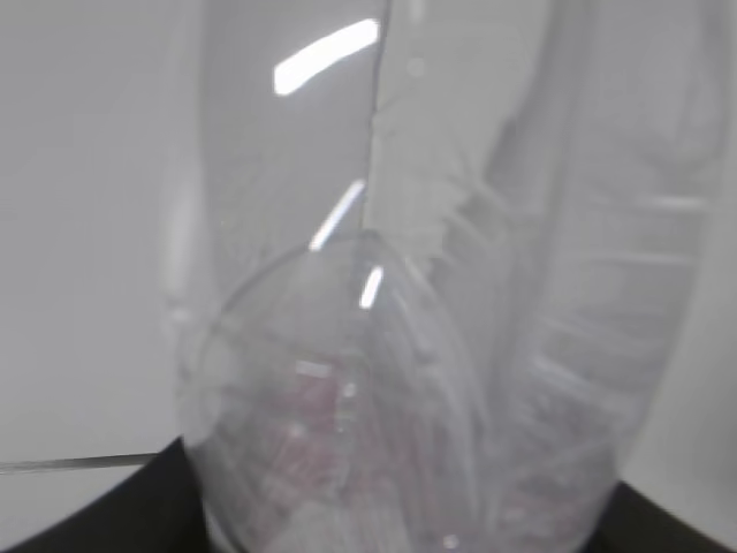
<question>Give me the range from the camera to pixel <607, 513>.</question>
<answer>0.074 meters.</answer>
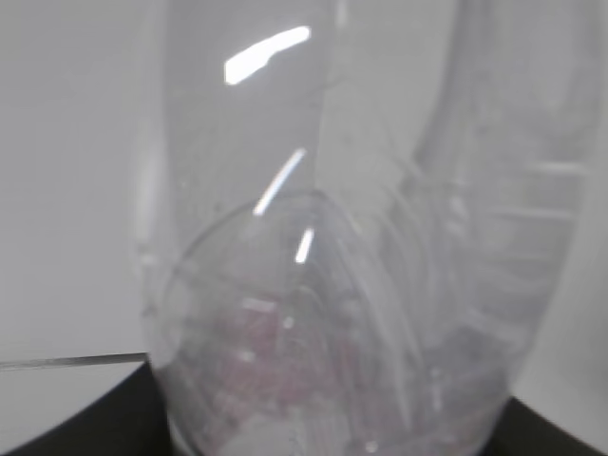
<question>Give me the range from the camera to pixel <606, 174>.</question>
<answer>0.273 meters.</answer>
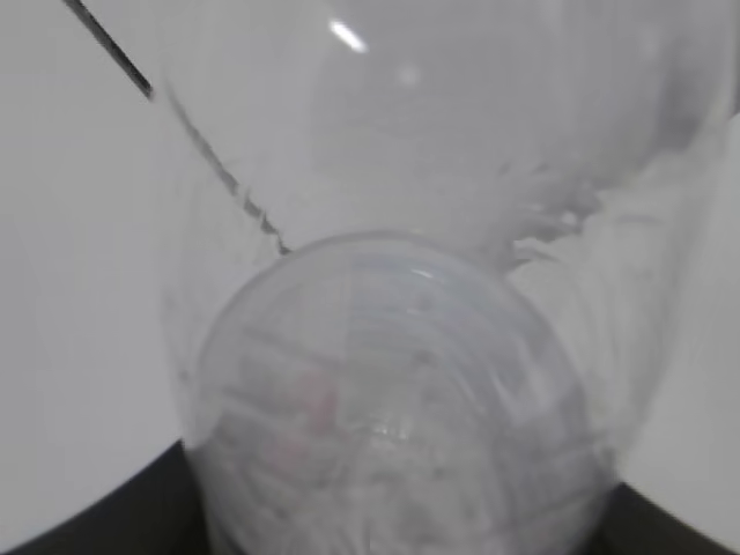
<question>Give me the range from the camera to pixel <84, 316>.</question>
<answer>0.361 meters.</answer>
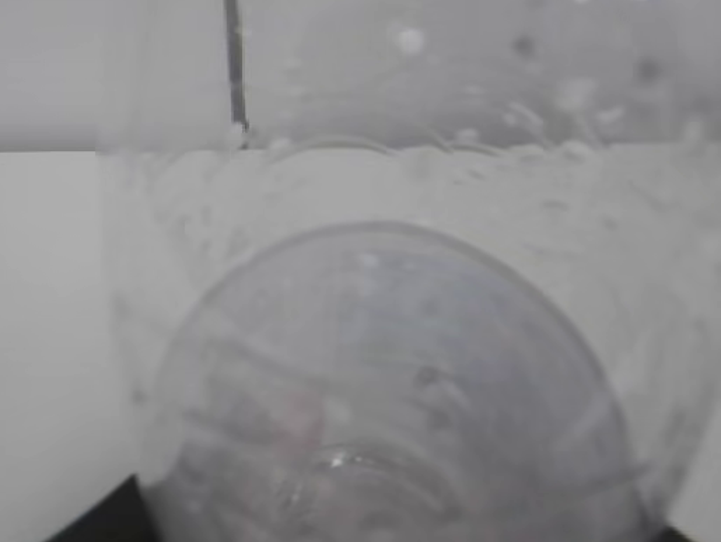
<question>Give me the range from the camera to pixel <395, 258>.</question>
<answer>0.304 meters.</answer>
